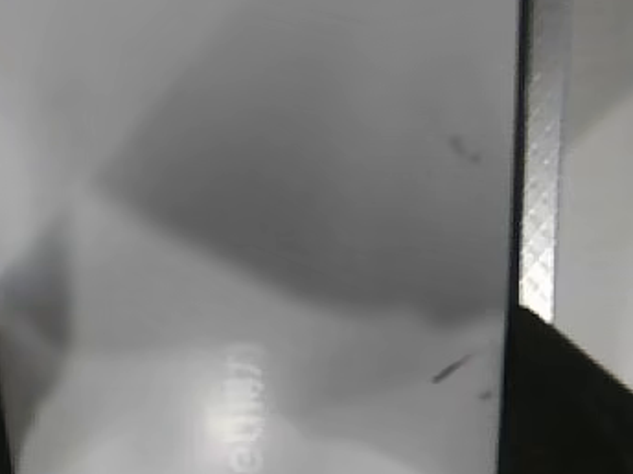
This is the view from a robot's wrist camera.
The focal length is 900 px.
TCP correction for the white eraser at (x=241, y=228) (inches): left by 0.0 / up by 1.0
